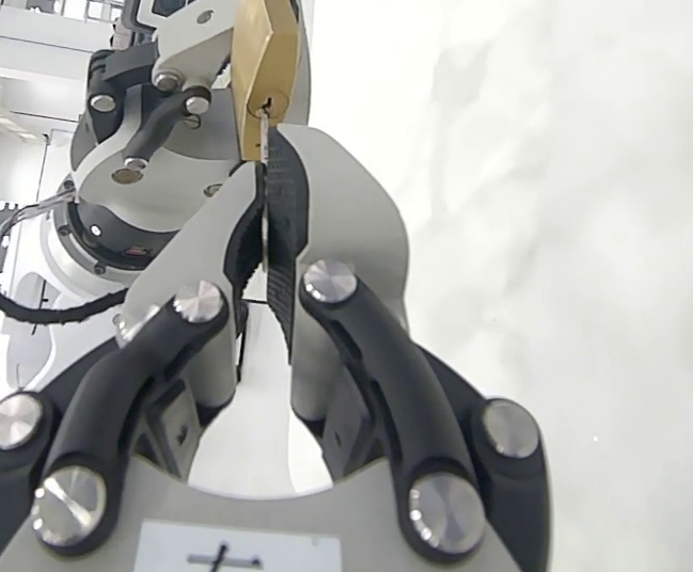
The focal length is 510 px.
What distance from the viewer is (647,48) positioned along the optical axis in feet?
0.644

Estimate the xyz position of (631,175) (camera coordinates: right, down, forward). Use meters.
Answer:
(0.107, -0.042, 0.208)

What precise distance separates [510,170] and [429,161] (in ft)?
0.241

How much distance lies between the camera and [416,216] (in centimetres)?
34.8

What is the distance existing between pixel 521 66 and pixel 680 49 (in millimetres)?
80

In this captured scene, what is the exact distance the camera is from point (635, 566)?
217mm

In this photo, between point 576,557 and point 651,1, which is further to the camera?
point 576,557

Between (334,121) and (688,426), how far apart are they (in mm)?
358

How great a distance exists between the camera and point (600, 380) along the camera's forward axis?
0.227 metres

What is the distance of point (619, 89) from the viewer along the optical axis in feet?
0.685

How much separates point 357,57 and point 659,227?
0.304 metres

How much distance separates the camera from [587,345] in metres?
0.232

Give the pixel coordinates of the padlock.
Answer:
(267, 43)

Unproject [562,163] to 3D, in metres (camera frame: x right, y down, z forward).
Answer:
(0.095, -0.054, 0.237)

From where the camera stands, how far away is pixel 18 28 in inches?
158.16

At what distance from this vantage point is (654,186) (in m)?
0.200

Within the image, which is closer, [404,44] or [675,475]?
[675,475]

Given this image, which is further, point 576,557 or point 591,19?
point 576,557

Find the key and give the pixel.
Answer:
(264, 141)
